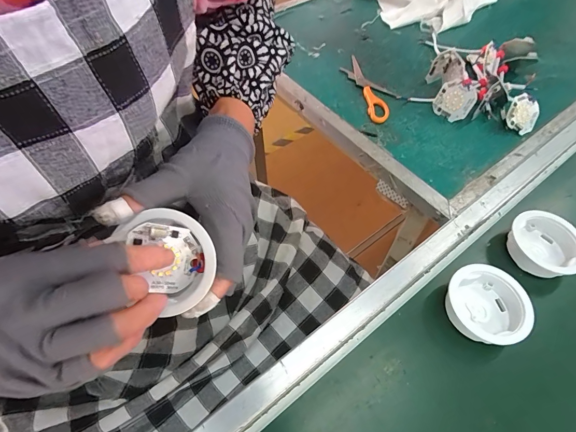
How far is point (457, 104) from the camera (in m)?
0.434
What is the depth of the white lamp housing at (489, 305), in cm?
29.3
